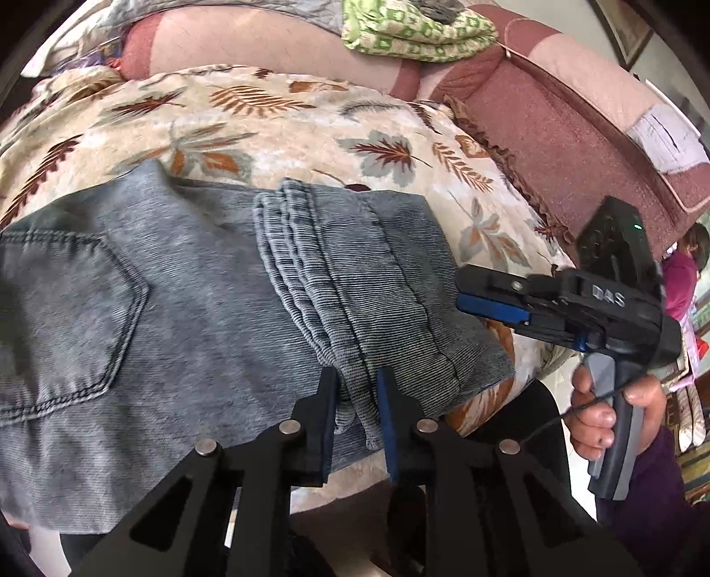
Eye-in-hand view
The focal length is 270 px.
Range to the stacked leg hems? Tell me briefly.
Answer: The stacked leg hems sit 5.8 inches from the camera.
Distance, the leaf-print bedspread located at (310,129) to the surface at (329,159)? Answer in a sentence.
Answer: The segment joining the leaf-print bedspread located at (310,129) and the surface at (329,159) has a length of 2.9 inches.
